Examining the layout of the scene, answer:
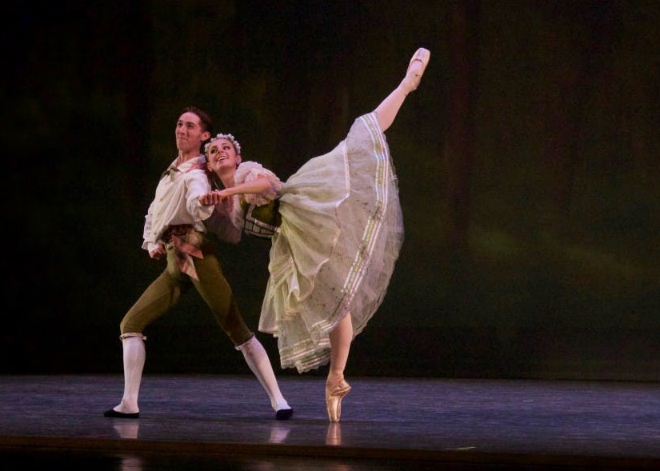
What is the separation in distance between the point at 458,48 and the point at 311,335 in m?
5.58

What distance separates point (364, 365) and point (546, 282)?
1618mm

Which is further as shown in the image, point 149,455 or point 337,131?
point 337,131

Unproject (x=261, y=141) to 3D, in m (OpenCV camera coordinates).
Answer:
(-0.45, -0.61, 15.30)

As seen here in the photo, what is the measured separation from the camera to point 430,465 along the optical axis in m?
7.46

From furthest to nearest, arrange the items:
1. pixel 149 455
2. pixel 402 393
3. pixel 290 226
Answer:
pixel 402 393 → pixel 290 226 → pixel 149 455

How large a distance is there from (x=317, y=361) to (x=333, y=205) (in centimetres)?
67

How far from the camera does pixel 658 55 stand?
552 inches

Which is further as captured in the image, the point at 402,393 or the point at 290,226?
the point at 402,393

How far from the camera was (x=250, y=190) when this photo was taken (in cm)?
909

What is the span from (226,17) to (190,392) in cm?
346

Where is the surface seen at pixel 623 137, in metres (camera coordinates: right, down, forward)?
(1.77, -0.59, 14.10)

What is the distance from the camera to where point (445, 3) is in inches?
577

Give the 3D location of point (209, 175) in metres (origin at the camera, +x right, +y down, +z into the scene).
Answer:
(-0.50, -0.25, 9.72)

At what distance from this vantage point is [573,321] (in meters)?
14.3

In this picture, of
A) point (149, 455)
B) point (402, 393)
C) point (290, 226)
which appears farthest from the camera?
point (402, 393)

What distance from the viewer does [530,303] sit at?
47.2ft

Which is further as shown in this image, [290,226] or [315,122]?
[315,122]

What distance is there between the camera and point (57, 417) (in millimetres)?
9965

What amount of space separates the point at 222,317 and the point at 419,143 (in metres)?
5.13

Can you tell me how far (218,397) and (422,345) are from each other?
2935mm

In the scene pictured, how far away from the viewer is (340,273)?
9.26 meters

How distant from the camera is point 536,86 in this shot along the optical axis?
47.1 feet
